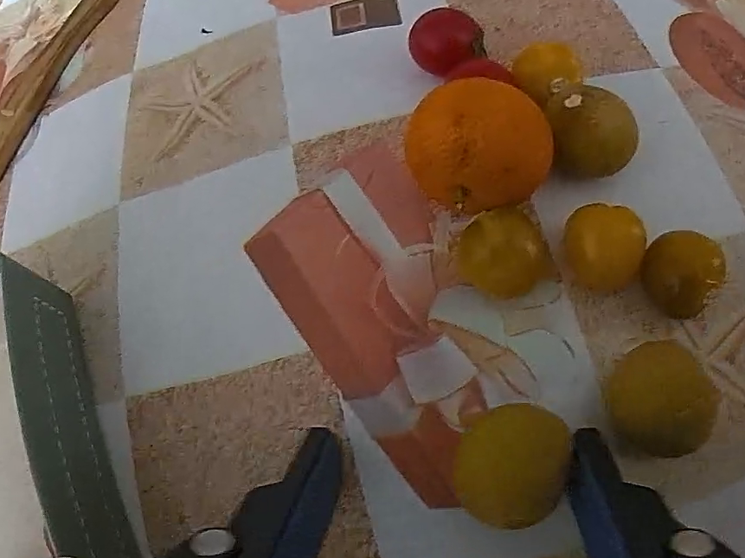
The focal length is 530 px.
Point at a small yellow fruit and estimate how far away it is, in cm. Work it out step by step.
Pixel: (510, 466)
Edges: (454, 457), (568, 474)
Span in the image = sqrt((568 - 454)^2 + (474 - 457)^2) = 115 px
True span: about 2.4 cm
Distance from the camera = focal length * true span / span in the image = 530 * 2.4 / 115 = 11.1 cm
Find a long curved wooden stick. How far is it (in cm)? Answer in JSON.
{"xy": [102, 6], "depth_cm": 18.5}
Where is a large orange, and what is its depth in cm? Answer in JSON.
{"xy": [478, 144], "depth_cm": 12.0}
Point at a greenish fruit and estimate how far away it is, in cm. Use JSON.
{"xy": [593, 131], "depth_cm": 13.1}
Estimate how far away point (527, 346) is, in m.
0.135
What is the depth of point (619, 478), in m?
0.097
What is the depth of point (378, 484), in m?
0.125
